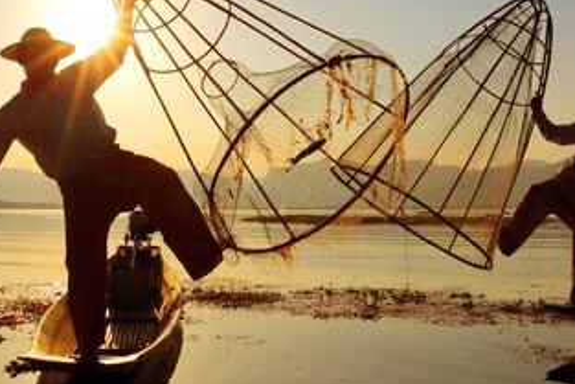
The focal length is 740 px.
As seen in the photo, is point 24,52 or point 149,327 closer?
point 24,52

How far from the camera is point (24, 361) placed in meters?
6.66

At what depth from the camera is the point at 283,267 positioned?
724 centimetres

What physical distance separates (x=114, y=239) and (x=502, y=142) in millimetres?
45061

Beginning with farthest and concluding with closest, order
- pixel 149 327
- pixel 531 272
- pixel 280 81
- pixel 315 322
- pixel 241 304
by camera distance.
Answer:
pixel 531 272, pixel 241 304, pixel 315 322, pixel 149 327, pixel 280 81

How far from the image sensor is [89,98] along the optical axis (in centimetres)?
694

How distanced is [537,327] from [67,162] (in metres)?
9.24

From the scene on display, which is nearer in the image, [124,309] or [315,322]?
[124,309]

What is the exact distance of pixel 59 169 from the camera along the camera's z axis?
6872 millimetres

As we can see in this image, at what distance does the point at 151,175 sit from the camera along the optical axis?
280 inches

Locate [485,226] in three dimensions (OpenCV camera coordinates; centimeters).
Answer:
(254, 45, 941)

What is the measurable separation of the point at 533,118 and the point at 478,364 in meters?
3.45

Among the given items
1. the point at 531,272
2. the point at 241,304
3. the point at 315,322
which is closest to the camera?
the point at 315,322

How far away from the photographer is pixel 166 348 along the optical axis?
880 centimetres

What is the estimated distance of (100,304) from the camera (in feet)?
23.0

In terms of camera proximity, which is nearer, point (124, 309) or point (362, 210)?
point (362, 210)

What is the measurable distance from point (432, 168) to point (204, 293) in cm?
1108

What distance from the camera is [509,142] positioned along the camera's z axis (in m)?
9.53

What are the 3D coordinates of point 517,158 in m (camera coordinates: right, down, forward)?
(2.99, -0.43, 9.50)

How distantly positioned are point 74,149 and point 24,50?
3.45 ft

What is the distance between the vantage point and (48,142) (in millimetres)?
6906

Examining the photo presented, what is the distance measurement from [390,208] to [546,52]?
294cm

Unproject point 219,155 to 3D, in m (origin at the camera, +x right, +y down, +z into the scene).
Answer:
(-0.65, -0.36, 7.24)
